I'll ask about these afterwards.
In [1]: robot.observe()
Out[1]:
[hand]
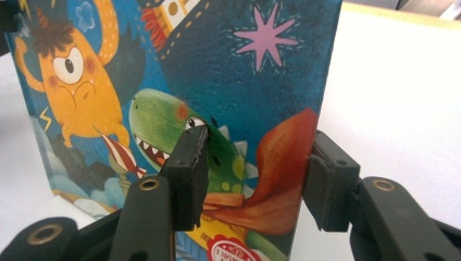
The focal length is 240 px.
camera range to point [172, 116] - 10.2 centimeters.
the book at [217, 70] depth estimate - 8.5 centimeters.
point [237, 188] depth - 9.5 centimeters.
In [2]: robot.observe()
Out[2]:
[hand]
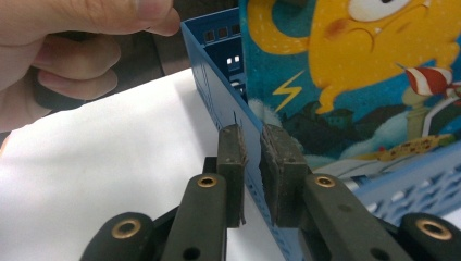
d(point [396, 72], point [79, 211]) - 25.3 centimeters.
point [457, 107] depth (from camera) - 15.3 centimeters.
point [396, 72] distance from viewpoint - 13.7 centimeters.
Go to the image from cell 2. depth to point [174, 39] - 103.5 centimeters.
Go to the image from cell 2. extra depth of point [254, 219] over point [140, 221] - 11.9 centimeters.
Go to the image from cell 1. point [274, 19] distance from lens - 7.2 centimeters.
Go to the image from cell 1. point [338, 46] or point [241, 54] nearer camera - Point [241, 54].
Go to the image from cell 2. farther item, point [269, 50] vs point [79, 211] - Point [79, 211].
